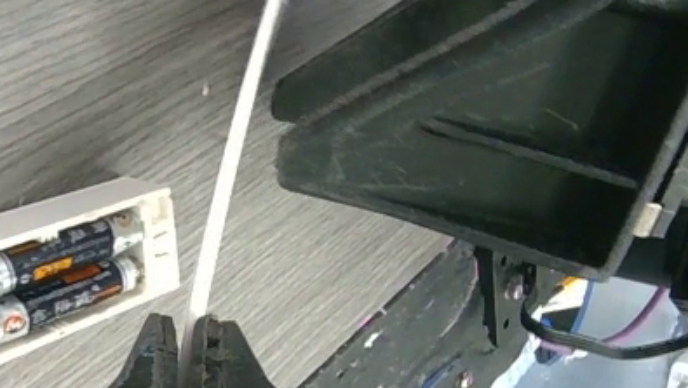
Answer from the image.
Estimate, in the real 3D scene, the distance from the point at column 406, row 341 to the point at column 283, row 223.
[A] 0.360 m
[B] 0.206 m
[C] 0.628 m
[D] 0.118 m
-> [D] 0.118 m
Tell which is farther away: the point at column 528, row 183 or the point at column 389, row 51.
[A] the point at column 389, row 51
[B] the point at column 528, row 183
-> [A] the point at column 389, row 51
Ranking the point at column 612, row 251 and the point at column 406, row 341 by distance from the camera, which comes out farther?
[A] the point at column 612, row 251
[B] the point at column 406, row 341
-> [B] the point at column 406, row 341
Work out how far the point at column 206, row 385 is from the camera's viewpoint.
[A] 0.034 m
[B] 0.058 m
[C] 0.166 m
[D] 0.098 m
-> [D] 0.098 m
